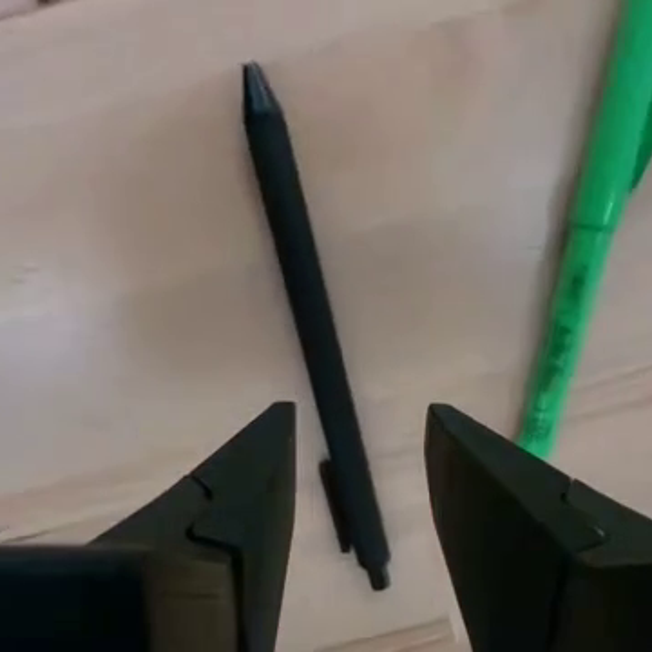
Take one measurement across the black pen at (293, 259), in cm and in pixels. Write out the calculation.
Physical size: about 14.7 cm
Opposite edges: (246, 64), (372, 585)
Size in the image = sqrt((372 - 246)^2 + (585 - 64)^2) = 536 px
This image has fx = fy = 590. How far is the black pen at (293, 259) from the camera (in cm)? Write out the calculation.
Distance = focal length * physical size / size in the image = 590 * 14.7 / 536 = 16.2 cm
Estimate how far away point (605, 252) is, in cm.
14.6
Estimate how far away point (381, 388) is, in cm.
16.3
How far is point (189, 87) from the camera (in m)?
0.14
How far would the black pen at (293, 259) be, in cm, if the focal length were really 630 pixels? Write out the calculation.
Distance = focal length * physical size / size in the image = 630 * 14.7 / 536 = 17.3 cm
